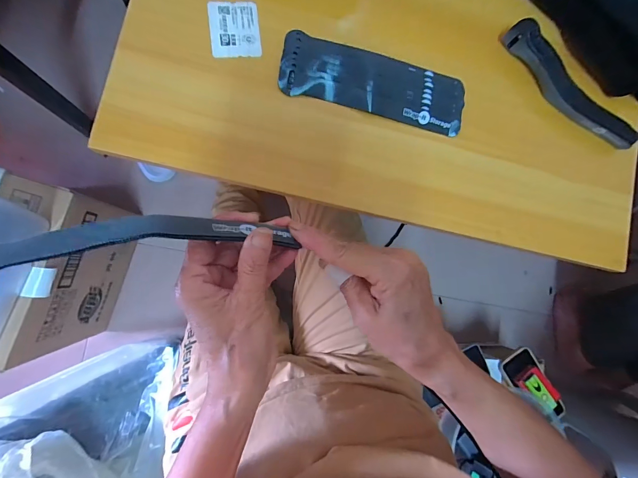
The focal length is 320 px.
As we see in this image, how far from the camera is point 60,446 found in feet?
1.84

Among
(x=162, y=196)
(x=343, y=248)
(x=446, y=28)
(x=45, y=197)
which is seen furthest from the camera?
(x=162, y=196)

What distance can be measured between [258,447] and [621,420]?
0.90 meters

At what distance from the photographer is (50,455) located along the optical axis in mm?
542

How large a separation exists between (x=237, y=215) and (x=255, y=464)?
23.0 cm

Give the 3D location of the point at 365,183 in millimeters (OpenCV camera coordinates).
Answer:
(49, -58, 335)

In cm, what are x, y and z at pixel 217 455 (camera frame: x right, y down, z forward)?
(-7.0, 15.0, 22.1)

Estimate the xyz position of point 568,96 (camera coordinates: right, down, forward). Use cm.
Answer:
(28.1, -16.0, 36.0)

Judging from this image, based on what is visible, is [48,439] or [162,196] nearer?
[48,439]

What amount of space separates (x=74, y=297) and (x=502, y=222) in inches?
27.29

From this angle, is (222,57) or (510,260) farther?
(510,260)

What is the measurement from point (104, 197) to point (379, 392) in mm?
778

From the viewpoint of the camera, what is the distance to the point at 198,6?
32.1cm

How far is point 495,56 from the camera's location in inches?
14.58

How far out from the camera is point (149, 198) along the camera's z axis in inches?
30.52

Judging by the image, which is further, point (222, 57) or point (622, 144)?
point (622, 144)

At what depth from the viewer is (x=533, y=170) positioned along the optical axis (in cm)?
37.2

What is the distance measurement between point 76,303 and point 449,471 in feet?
2.12

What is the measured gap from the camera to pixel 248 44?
0.33 m

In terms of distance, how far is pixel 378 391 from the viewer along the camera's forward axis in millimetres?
363

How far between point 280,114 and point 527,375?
0.71m

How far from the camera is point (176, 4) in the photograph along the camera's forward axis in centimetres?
31.7

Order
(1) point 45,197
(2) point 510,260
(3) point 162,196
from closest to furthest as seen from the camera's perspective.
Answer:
(1) point 45,197 < (3) point 162,196 < (2) point 510,260
